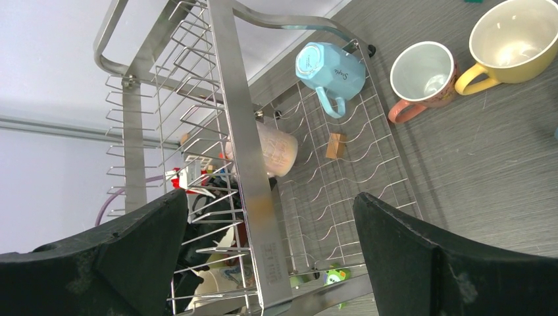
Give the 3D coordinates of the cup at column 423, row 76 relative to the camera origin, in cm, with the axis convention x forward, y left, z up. (44.4, -23.2, 13.4)
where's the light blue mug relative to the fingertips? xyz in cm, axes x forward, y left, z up (29.5, -8.9, 16.2)
